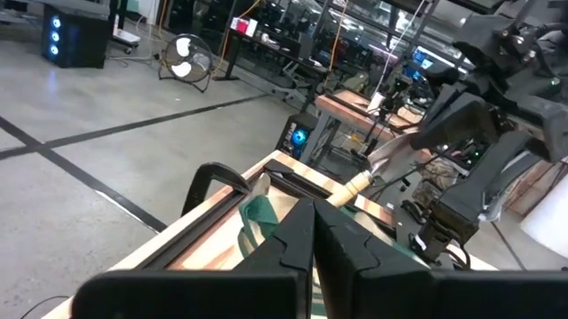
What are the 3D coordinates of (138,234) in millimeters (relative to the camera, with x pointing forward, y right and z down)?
(1448, -725, 375)

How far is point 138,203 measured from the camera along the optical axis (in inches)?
64.02

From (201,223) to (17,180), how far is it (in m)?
1.583

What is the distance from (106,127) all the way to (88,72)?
118.7 cm

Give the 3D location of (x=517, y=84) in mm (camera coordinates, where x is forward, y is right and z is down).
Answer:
(296, 241, -78)

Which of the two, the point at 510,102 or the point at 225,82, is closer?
the point at 510,102

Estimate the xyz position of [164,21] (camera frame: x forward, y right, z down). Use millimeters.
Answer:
(4474, -1830, -2122)

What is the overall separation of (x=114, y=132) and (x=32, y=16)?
212.9 centimetres

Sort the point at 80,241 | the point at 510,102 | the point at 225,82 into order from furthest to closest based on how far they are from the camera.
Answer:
the point at 225,82
the point at 80,241
the point at 510,102

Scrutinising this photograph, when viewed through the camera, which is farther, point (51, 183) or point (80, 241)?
point (51, 183)

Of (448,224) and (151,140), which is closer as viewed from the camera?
(448,224)

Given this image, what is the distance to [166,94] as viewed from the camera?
10.535 feet

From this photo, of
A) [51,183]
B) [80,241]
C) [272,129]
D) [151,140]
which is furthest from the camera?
[272,129]

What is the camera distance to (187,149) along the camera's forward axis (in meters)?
2.350

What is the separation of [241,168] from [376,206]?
174.0cm

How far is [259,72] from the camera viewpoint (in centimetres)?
439.1

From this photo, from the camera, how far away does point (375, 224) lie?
65.5 cm

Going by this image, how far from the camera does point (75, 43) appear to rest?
2.888m

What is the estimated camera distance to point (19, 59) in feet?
8.620

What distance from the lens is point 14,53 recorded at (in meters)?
2.682

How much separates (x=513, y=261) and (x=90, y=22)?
4865 mm

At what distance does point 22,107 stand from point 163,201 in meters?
1.283

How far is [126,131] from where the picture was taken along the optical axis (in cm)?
224.2
